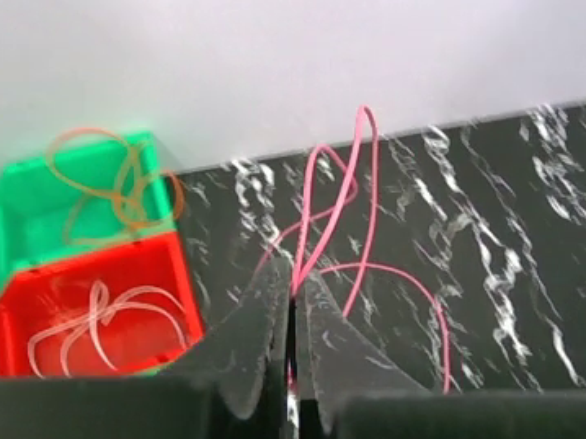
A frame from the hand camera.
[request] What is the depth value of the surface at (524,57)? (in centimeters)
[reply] 66.7 centimeters
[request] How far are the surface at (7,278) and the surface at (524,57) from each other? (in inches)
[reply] 22.1 inches
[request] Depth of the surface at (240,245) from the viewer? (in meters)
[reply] 0.650 meters
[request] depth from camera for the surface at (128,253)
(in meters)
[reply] 0.563 meters
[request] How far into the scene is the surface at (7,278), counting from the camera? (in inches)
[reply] 23.0 inches
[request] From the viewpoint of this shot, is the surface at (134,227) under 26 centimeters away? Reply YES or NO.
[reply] NO
